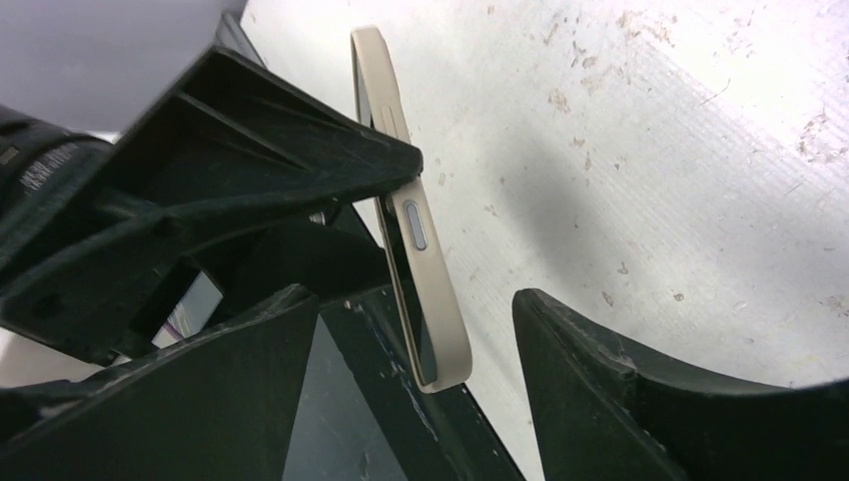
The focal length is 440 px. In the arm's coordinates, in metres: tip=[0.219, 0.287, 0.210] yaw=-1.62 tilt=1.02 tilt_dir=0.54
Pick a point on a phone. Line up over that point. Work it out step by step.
Phone: pixel (435, 326)
Spot straight below the gripper: (412, 292)
Error right in the picture ≈ 0.014 m
Error up in the picture ≈ -0.007 m
Picture right, in the arm's axes = (cos(yaw), sin(yaw)) = (cos(-1.62), sin(-1.62)) = (-0.049, -0.999)
Picture up, in the arm's axes = (-sin(yaw), cos(yaw)) = (0.999, -0.049)
Move = error right × picture right + error up × picture up = 0.014 × (-0.049, -0.999) + (-0.007) × (0.999, -0.049) = (-0.008, -0.014) m
New position = tip + move = (0.219, 0.287) + (-0.008, -0.014) = (0.211, 0.273) m
Distance to move = √((-0.008)² + (-0.014)²) = 0.016 m
Already lined up (within 0.02 m)? 0.016 < 0.02, so yes
